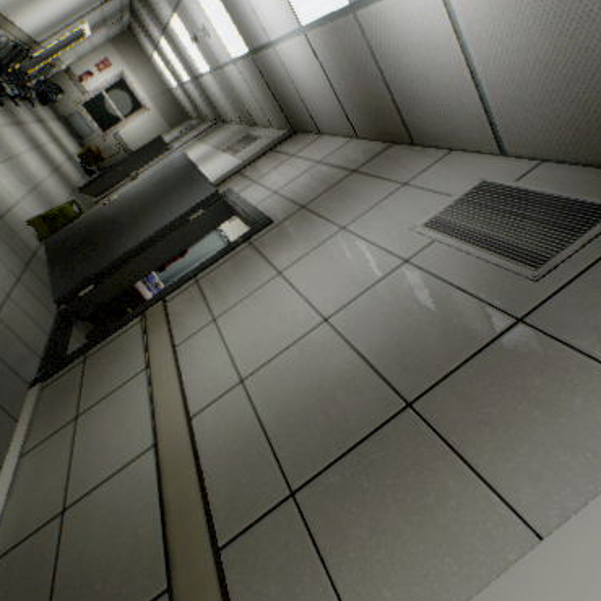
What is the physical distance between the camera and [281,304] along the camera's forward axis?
9.37 feet

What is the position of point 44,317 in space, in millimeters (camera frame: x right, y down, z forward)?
(-2419, 159, 5038)

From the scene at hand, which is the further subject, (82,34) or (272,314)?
(82,34)

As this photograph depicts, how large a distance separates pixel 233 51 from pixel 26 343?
435cm

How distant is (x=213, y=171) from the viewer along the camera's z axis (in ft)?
23.5

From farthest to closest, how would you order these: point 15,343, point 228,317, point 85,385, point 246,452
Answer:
1. point 15,343
2. point 85,385
3. point 228,317
4. point 246,452

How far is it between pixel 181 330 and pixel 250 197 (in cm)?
208

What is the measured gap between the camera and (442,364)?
1.82 m

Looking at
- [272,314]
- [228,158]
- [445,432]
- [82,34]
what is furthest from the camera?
[82,34]

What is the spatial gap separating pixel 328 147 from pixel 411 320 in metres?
3.26

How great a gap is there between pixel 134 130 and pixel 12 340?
14.2m

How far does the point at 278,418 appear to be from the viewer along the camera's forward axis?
2.08m

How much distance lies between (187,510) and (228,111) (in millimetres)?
8867

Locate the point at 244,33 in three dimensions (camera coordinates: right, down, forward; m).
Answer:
(-0.60, -2.89, 5.63)

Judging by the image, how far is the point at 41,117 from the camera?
13.0m

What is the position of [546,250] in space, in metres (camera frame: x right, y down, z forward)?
(0.96, -0.19, 1.98)

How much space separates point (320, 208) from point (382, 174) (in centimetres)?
50

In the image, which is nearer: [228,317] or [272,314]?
[272,314]

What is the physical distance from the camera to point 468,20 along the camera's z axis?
238 cm

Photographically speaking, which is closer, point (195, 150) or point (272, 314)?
point (272, 314)

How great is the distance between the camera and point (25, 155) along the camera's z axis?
28.8 feet

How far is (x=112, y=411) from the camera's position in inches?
115

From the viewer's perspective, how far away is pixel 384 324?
7.21 ft
